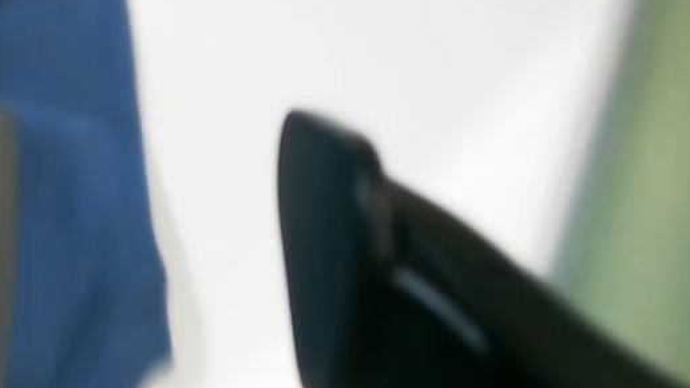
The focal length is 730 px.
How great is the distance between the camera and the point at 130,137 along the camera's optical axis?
230mm

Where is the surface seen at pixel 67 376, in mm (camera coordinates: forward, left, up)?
(214, 85, -57)

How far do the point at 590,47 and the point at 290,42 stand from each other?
0.10m

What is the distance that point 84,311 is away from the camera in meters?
0.22

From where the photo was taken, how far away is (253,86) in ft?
0.80

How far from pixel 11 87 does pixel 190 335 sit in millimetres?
99

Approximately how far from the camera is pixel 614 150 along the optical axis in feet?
0.92

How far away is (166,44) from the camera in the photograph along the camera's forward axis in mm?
237

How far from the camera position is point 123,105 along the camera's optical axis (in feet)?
0.76

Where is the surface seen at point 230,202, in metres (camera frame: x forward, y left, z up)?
(0.238, 0.037, -0.003)

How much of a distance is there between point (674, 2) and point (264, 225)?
0.17 m

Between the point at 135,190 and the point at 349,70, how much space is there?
0.08m

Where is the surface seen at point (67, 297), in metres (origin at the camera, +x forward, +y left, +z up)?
(0.217, 0.086, -0.033)

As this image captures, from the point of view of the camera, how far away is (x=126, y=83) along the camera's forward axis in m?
0.23

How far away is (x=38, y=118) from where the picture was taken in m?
0.22

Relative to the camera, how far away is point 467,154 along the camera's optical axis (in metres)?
0.27

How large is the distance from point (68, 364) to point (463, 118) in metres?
0.15

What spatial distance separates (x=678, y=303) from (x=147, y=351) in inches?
6.87
